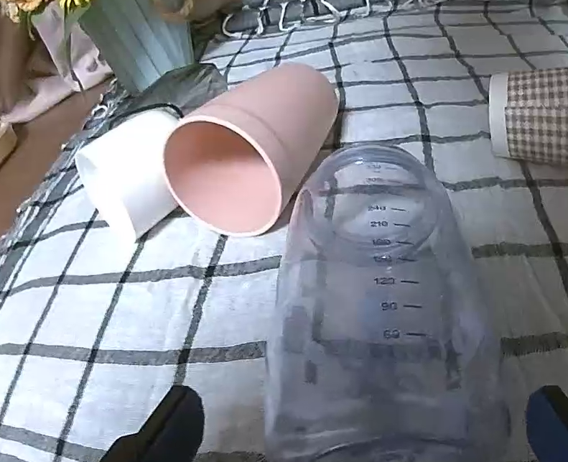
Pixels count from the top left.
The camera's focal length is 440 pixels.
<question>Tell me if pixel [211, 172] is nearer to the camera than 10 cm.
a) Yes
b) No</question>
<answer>b)</answer>
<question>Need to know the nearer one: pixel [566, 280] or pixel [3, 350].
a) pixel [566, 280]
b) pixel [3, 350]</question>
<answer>a)</answer>
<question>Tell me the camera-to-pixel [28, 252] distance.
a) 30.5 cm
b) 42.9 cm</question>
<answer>a)</answer>
